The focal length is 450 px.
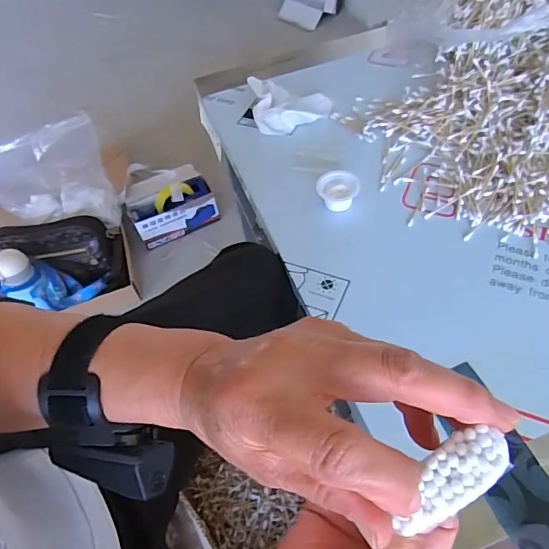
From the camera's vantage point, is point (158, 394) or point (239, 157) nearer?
point (158, 394)

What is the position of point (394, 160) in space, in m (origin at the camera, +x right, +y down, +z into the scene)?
(0.167, -0.158, 0.630)

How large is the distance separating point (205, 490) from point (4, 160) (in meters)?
0.76

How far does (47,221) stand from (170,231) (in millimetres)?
277

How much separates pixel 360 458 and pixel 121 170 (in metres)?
1.37

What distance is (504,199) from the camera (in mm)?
558

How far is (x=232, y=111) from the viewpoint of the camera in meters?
0.74

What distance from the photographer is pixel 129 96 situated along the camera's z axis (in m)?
1.77

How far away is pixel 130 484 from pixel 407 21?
0.71m

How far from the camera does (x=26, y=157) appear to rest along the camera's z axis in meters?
0.96

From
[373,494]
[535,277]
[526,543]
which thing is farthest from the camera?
[535,277]

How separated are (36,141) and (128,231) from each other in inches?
11.15

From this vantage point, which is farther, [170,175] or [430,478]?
[170,175]

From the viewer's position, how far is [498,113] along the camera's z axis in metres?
0.62

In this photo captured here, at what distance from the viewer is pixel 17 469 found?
0.29 metres

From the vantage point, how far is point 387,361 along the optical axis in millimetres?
164

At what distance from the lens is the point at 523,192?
548 mm

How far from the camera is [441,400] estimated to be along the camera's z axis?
6.38 inches

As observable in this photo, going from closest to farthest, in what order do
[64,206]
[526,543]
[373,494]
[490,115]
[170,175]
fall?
1. [373,494]
2. [526,543]
3. [490,115]
4. [64,206]
5. [170,175]

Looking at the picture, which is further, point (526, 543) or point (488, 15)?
point (488, 15)

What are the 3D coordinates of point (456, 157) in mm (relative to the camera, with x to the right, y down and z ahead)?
(247, -158, 611)

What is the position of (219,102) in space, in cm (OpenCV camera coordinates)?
(-8.9, -27.9, 75.8)

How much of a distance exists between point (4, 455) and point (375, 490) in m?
0.26
